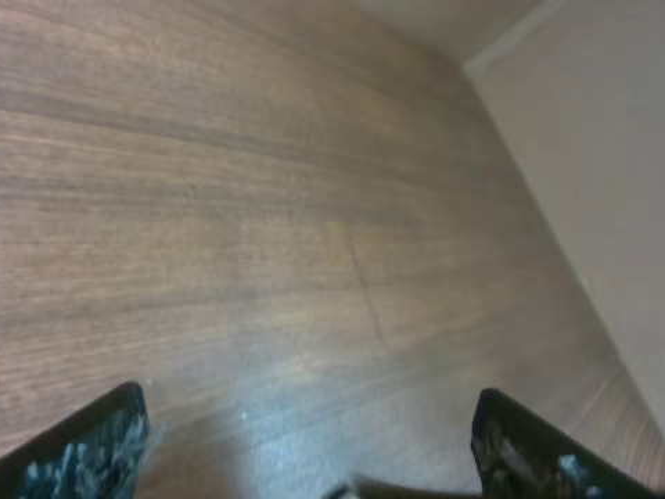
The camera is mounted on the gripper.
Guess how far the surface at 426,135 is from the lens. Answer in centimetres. 50.9 cm
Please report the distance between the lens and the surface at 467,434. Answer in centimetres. 31.6 cm
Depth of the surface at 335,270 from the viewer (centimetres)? 29.8 cm
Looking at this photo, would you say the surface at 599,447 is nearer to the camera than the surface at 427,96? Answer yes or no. yes
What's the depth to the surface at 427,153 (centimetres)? 48.5 cm
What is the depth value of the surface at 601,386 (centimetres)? 52.6 cm
